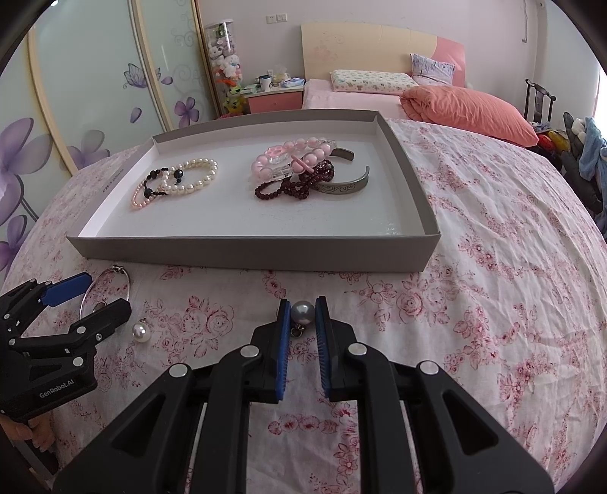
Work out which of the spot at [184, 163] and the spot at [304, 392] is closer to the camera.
spot at [304, 392]

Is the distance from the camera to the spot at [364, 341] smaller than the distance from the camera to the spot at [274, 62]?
Yes.

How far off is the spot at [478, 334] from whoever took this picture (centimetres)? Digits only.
10.3

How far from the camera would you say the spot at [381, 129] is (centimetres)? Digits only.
23.0

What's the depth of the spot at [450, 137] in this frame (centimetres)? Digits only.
26.7

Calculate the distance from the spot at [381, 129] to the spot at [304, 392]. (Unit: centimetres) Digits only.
25.7

